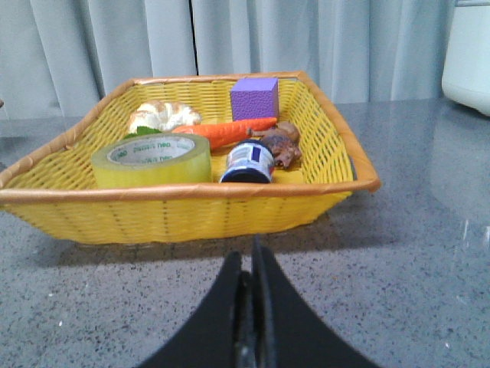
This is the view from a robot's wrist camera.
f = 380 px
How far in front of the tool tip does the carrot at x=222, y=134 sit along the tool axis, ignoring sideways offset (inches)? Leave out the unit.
14.3
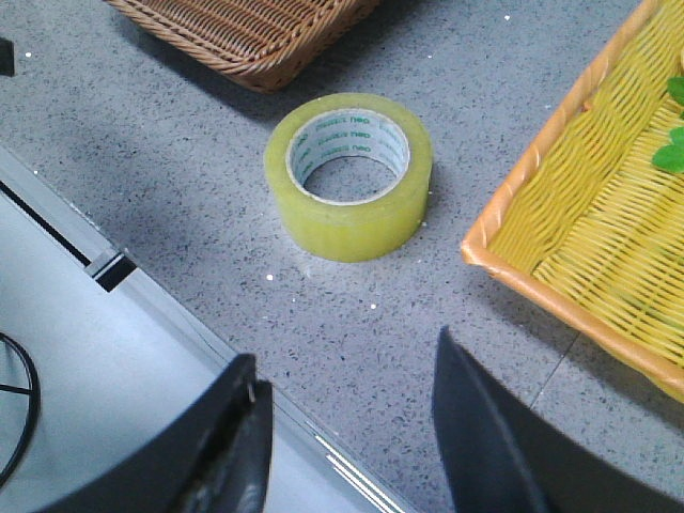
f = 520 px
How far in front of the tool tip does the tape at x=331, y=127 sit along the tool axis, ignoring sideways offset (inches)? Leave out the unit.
11.2
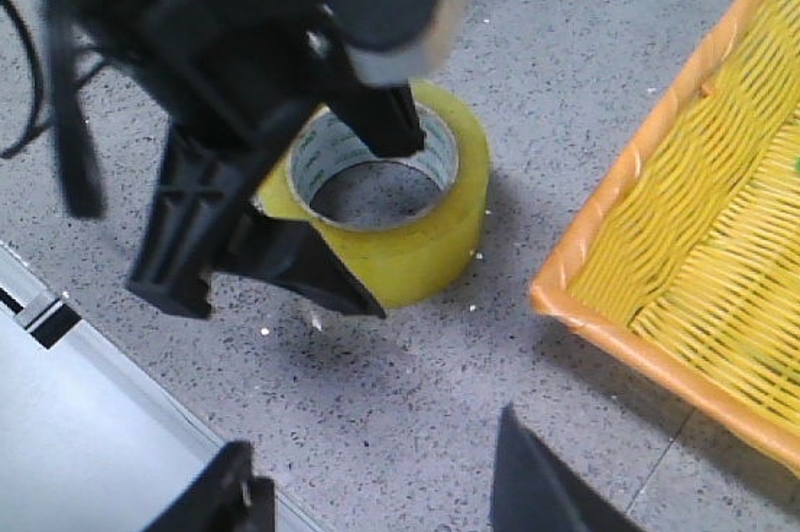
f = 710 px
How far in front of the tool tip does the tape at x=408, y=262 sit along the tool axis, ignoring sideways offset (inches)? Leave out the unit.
8.0
